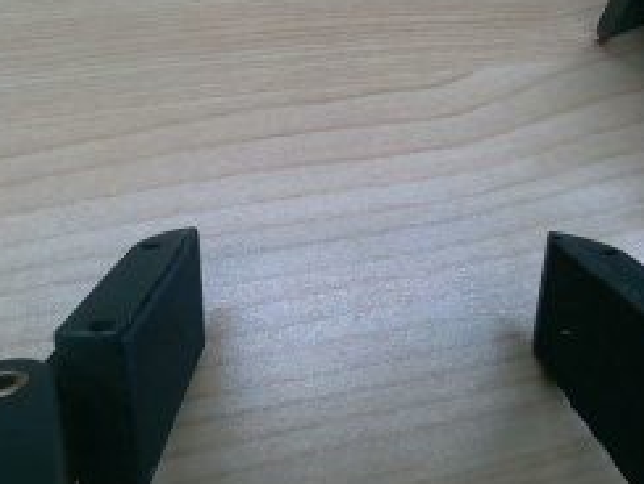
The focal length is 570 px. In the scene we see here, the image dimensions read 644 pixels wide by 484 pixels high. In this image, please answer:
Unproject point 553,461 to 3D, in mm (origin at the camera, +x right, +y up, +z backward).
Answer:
(40, -38, -100)

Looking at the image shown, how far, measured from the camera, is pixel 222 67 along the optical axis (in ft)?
0.470

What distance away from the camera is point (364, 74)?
0.468ft

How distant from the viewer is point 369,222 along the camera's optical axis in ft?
0.401

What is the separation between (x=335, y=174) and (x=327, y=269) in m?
0.024

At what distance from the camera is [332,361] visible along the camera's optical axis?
0.108 m

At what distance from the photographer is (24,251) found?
11.8cm

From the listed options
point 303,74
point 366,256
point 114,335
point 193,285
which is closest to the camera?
point 114,335

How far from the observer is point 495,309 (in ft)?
0.371

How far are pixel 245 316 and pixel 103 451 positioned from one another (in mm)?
47

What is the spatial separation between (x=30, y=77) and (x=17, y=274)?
55 mm

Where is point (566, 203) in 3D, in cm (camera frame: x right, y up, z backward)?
(5.3, 0.8, -12.5)

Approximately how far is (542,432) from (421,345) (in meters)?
0.026

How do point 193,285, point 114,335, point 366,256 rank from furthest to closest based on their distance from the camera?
point 366,256 → point 193,285 → point 114,335

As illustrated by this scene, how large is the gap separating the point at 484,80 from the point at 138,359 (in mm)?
111

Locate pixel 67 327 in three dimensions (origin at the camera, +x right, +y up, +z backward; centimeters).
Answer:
(-3.0, -1.0, -6.6)

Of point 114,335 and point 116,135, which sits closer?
point 114,335

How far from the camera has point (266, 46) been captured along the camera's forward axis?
147 mm

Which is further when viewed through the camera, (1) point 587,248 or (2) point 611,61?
(2) point 611,61

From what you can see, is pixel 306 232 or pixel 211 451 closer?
pixel 211 451

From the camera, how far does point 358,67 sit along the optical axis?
144mm

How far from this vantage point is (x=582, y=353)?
0.081m
